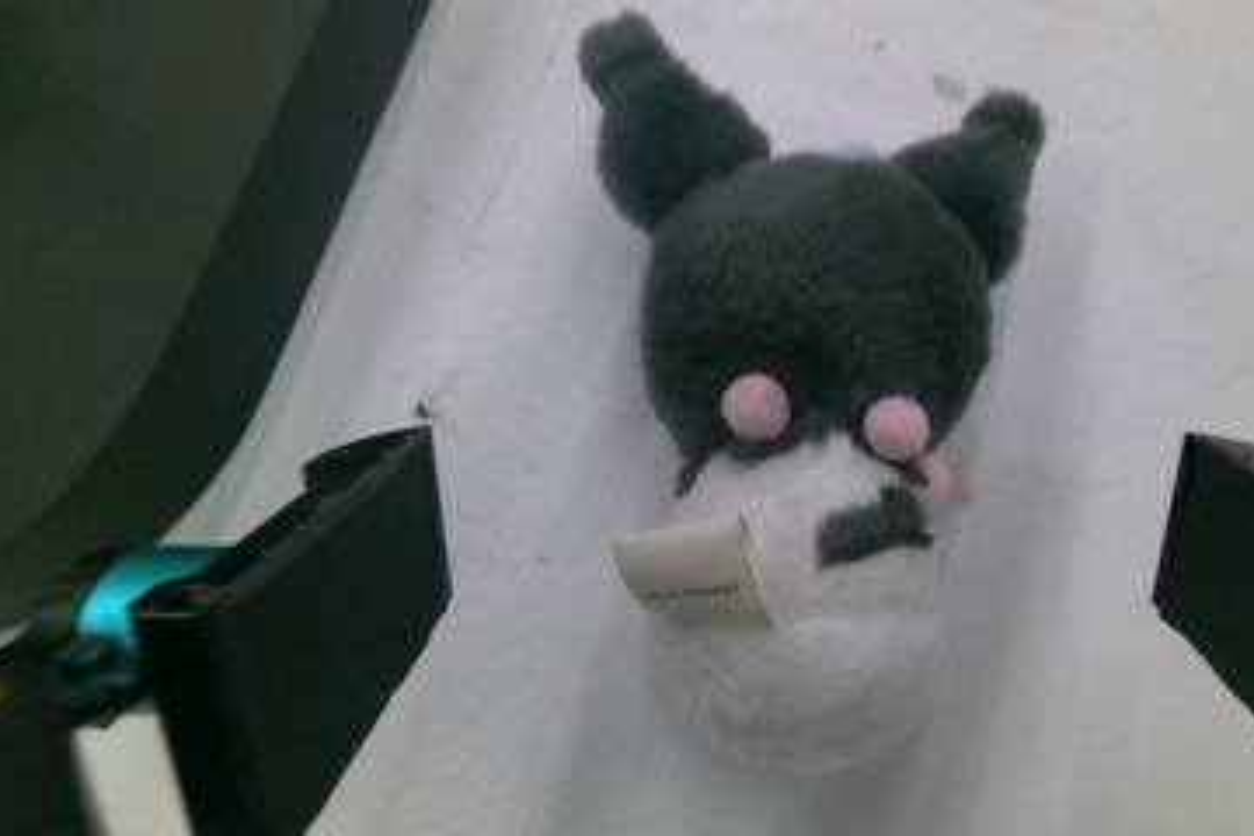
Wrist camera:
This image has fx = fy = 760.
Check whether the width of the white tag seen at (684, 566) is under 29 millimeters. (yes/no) yes
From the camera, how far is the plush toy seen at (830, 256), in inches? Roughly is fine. 5 inches or so.
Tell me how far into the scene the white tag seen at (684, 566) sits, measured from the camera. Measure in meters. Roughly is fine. Maybe 0.10 meters.
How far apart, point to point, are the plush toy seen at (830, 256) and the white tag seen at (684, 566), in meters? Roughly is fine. Straight line: 0.05 meters.
